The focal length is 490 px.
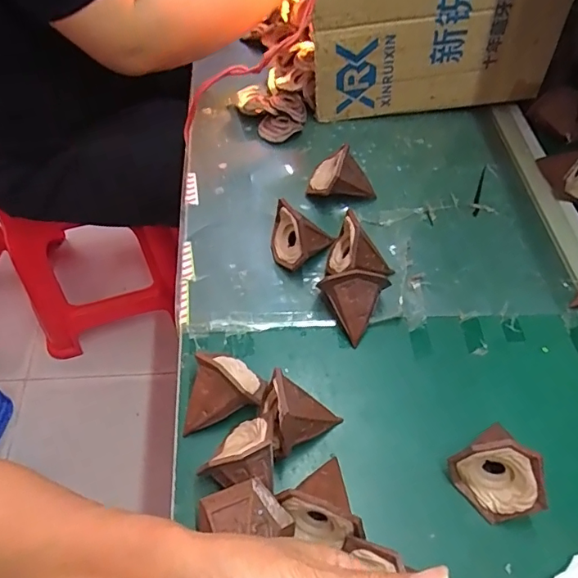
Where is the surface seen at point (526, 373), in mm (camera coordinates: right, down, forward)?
(214, 76, 443)

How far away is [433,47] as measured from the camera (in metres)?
0.570

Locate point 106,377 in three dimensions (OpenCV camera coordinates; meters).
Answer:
(-0.438, 0.213, 1.182)

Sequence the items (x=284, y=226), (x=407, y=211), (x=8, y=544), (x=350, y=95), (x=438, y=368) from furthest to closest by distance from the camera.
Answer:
(x=350, y=95) → (x=407, y=211) → (x=284, y=226) → (x=438, y=368) → (x=8, y=544)

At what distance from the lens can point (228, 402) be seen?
1.253 ft

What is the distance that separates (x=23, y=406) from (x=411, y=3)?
1.120 meters

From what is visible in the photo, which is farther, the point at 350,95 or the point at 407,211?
the point at 350,95

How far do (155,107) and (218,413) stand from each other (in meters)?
0.508

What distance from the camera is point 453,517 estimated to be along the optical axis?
14.67 inches

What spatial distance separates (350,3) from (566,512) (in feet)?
1.690

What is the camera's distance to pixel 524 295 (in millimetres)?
488

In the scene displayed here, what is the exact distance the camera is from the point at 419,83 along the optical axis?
60.2cm

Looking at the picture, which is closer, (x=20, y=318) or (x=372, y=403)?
(x=372, y=403)

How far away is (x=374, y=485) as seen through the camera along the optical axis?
0.385 metres

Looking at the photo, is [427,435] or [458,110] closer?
[427,435]

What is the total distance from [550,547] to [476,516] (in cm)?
5.4

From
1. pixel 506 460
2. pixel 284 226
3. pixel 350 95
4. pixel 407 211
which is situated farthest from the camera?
pixel 350 95

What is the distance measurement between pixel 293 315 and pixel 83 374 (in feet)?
2.933

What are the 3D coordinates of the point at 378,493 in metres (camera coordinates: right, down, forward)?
(0.070, 0.158, 0.382)

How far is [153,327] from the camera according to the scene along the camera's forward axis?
123.3 centimetres

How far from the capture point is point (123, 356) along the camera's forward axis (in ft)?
3.955

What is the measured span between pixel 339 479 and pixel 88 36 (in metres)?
0.541

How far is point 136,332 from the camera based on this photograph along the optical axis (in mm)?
1229
